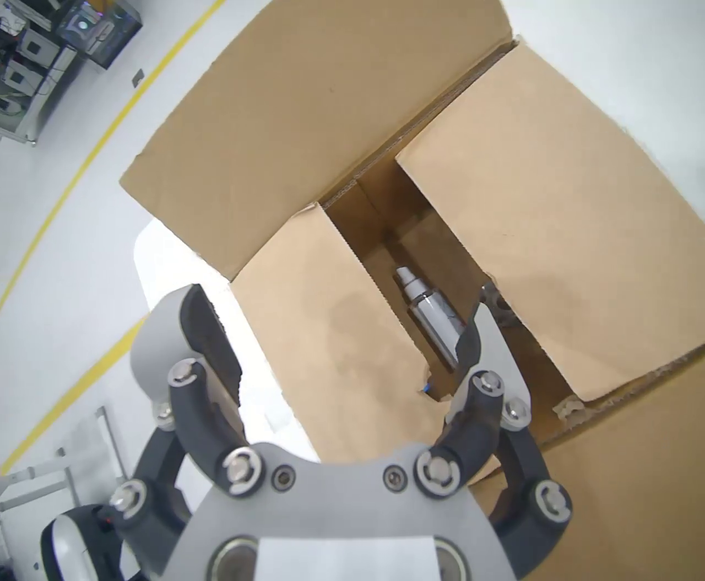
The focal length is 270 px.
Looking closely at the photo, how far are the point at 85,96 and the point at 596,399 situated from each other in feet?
10.96

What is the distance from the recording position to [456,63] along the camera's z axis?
18.8cm

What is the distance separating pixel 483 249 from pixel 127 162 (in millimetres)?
2236

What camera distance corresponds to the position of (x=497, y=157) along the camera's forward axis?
0.608 ft

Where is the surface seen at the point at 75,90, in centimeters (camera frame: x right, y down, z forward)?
(-234.6, -178.0, 203.1)

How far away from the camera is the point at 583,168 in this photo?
165 mm

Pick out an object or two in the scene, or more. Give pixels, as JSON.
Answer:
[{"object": "white cap", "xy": [412, 285]}]

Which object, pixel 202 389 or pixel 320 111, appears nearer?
pixel 202 389

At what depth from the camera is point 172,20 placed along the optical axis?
161.0 centimetres

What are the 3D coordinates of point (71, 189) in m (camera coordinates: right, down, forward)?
(-2.069, -0.794, 1.857)

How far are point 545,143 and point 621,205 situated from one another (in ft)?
0.21

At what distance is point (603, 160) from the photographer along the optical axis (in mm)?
161

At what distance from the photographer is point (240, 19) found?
137.9cm

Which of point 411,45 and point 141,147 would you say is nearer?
point 411,45

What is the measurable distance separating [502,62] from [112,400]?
2.14 m

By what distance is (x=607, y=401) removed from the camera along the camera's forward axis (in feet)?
0.47

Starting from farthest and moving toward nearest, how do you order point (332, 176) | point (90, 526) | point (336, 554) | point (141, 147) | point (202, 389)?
point (141, 147) → point (90, 526) → point (332, 176) → point (202, 389) → point (336, 554)

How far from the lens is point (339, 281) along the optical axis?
8.21 inches
